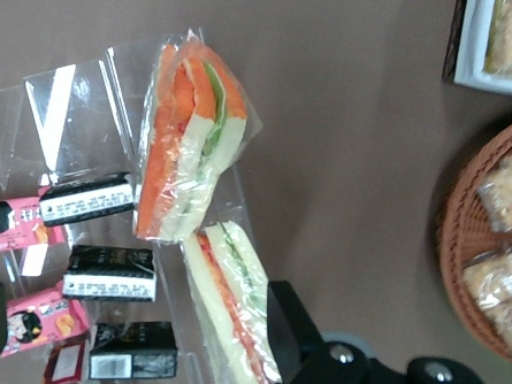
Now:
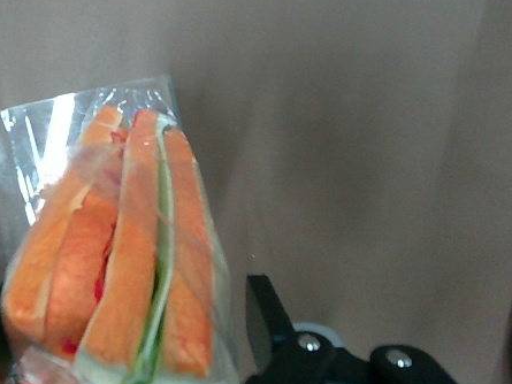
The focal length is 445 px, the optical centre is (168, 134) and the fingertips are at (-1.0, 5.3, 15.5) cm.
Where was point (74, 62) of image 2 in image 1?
[119, 33]
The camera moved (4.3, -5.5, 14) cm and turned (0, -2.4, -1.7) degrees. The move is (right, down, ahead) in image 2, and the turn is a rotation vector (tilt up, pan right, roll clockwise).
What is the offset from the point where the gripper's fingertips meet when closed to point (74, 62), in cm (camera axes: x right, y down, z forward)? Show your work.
Match in image 1: (119, 33)
Lens distortion: small
Without the rotation = (119, 33) rotated by (0, 2.4, 1.7) degrees = (141, 32)
Parallax in x = 141 - 74 = 67 px
Pixels from centre = 141 - 168 = -27 px
Depth = (focal length * move right - pixels from centre * move ahead) / parallax = (445 * 4.3 - (-27) * 14) / 67 = (1913.5 - (-378)) / 67 = 2291.5 / 67 = 34.2 cm
Right of the camera = (x - centre x) * depth / focal length = (74 - 168) * 34.2 / 445 = -7.2 cm
Down from the camera = (y - centre y) * depth / focal length = (62 - 134) * 34.2 / 445 = -5.5 cm
From the fingertips = (right, down, depth) - fingertips = (-7.2, -5.5, 34.2) - (-1.0, 5.3, 15.5) = (-6.2, -10.8, 18.7) cm
Between the fingers? no
